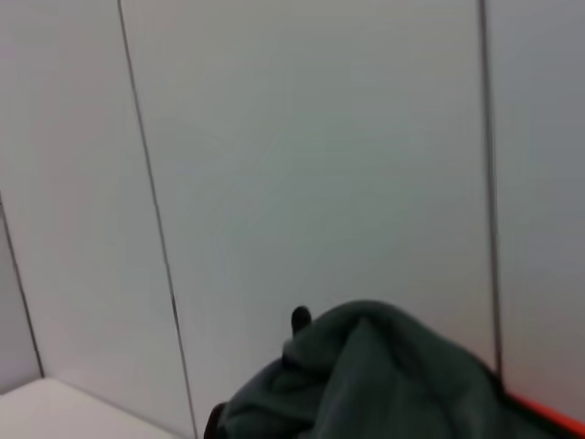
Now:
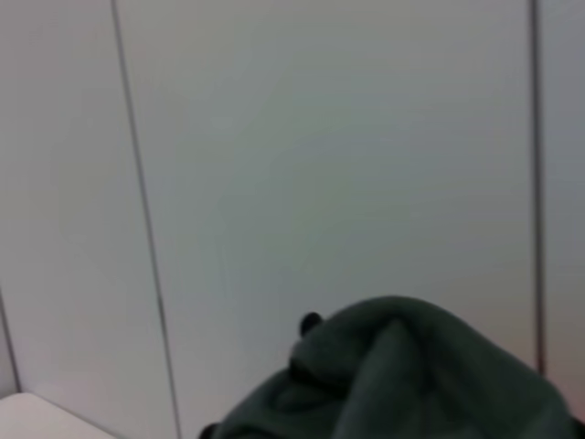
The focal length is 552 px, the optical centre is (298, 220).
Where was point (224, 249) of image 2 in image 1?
[229, 254]
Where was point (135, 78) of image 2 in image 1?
[148, 101]
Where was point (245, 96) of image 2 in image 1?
[245, 123]
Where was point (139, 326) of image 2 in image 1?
[154, 320]
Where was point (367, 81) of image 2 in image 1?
[350, 117]
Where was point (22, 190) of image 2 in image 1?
[44, 196]
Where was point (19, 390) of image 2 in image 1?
[43, 375]
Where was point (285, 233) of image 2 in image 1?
[282, 242]
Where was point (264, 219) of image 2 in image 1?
[264, 230]
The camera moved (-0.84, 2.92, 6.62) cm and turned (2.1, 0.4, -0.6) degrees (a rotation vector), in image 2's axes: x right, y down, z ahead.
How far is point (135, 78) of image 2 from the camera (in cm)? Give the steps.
In image 1: (148, 101)
Lens distortion: small
Corrected for the turn = (148, 101) rotated by (-2.1, -0.4, 0.6) degrees = (146, 120)
Parallax in y = 120 - 78 = 42 px
Pixels from centre = 120 - 220 = -100 px
Depth = (focal length × move down - pixels from centre × move ahead) / parallax = (552 × 2.92 - (-100) × 6.62) / 42 = (1611.84 - (-662)) / 42 = 2273.84 / 42 = 54.1 cm
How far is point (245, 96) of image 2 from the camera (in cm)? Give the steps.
In image 1: (245, 123)
Lens distortion: small
Corrected for the turn = (245, 123) rotated by (-2.1, -0.4, 0.6) degrees = (242, 143)
Parallax in y = 143 - 96 = 47 px
Pixels from centre = 143 - 220 = -77 px
Depth = (focal length × move down - pixels from centre × move ahead) / parallax = (552 × 2.92 - (-77) × 6.62) / 47 = (1611.84 - (-509.74)) / 47 = 2121.58 / 47 = 45.1 cm
